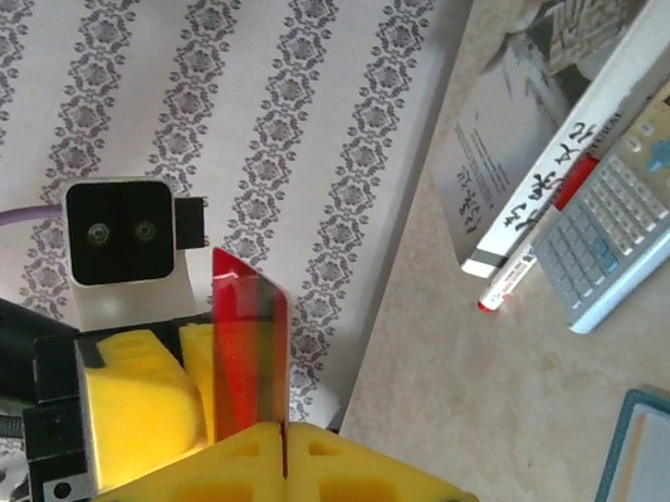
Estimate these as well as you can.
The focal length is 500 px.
[request] Are my fingertips within 800 millimeters of the marker?
1. Yes
2. No
[reply] 1. Yes
[request] How far ahead of the fingertips is the pocket calculator, measured along the gripper's pointing direction?
1. 368 millimeters
2. 191 millimeters
3. 99 millimeters
[reply] 2. 191 millimeters
[request] Checking alignment with the pocket calculator: does the arm go left or right?
1. left
2. right
[reply] 2. right
